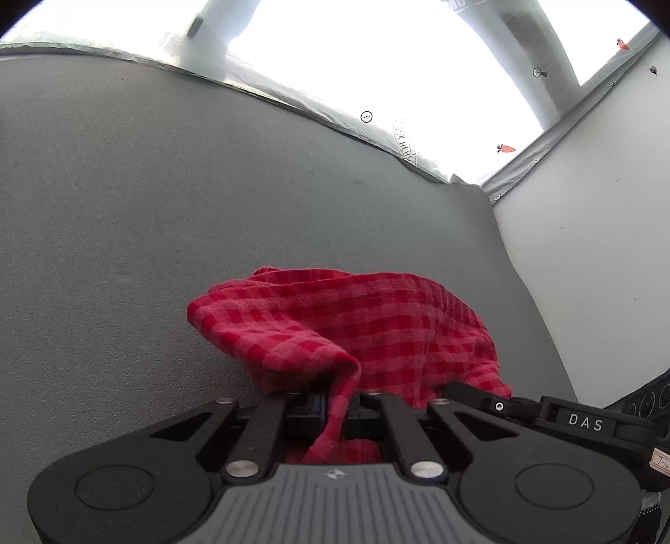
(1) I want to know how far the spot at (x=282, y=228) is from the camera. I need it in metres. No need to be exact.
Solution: 0.31 m
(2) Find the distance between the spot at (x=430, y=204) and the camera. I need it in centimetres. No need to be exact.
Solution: 65 cm
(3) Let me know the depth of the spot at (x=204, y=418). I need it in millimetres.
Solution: 83 mm
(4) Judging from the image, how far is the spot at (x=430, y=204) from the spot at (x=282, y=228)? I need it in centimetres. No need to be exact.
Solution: 46 cm
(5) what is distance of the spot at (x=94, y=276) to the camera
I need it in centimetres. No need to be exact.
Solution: 17 cm
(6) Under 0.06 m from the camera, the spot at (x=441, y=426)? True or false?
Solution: false
